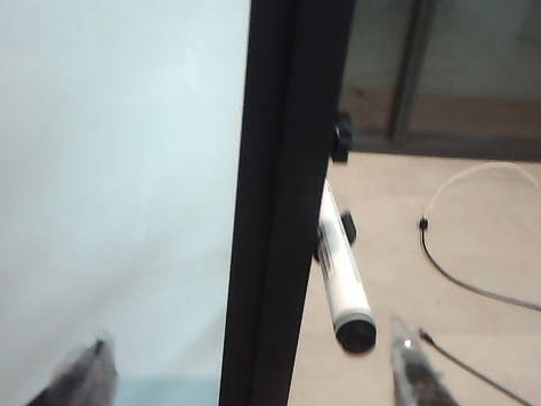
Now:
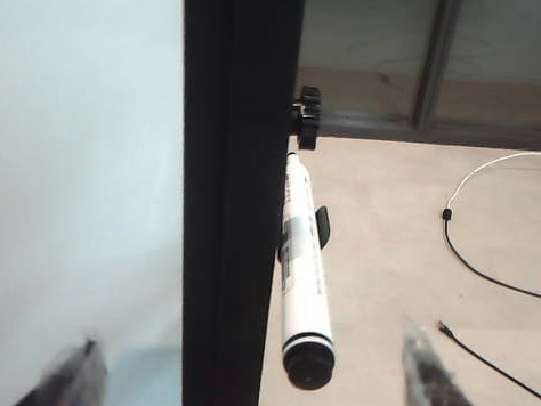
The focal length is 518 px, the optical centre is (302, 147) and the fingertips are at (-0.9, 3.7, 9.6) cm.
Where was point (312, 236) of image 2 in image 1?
[344, 236]
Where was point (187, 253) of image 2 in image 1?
[235, 255]
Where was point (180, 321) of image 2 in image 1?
[224, 316]
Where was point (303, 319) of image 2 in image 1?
[348, 301]
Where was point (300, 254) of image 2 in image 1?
[338, 249]
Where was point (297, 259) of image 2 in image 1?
[336, 253]
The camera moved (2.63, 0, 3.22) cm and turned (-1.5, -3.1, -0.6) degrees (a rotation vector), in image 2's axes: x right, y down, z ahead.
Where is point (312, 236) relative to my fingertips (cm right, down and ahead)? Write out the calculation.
Same point in image 1: (344, 236)
Lens distortion: small
With the camera's turn undone = (344, 236) rotated by (1.5, 3.1, 0.6) degrees = (371, 223)
Shift in x = 371 − 312 = 59 px
Pixels from centre = 371 − 302 = 69 px
Depth = (focal length × move right − pixels from centre × move ahead) / shift = (518 × 2.63 − 69 × 3.22) / 59 = (1362.34 − 222.18) / 59 = 1140.16 / 59 = 19.3 cm
Right of the camera = (x − centre x) × depth / focal length = (312 − 302) × 19.3 / 518 = 0.4 cm
Down from the camera = (y − centre y) × depth / focal length = (236 − 147) × 19.3 / 518 = 3.3 cm
Offset = (right, down, depth) − fingertips = (0.4, 3.3, 19.3) − (-0.9, 3.7, 9.6) = (1.3, -0.4, 9.7) cm
Between the fingers? no
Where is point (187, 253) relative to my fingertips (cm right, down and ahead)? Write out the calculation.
Same point in image 1: (235, 255)
Lens distortion: small
With the camera's turn undone = (235, 255) rotated by (1.5, 3.1, 0.6) degrees = (263, 240)
Shift in x = 263 − 187 = 76 px
Pixels from centre = 263 − 302 = -39 px
Depth = (focal length × move right − pixels from centre × move ahead) / shift = (518 × 2.63 − (-39) × 3.22) / 76 = (1362.34 − (-125.58)) / 76 = 1487.92 / 76 = 19.6 cm
Right of the camera = (x − centre x) × depth / focal length = (187 − 302) × 19.6 / 518 = -4.4 cm
Down from the camera = (y − centre y) × depth / focal length = (253 − 147) × 19.6 / 518 = 4.0 cm
Offset = (right, down, depth) − fingertips = (-4.4, 4.0, 19.6) − (-0.9, 3.7, 9.6) = (-3.5, 0.3, 10.0) cm
Between the fingers? no
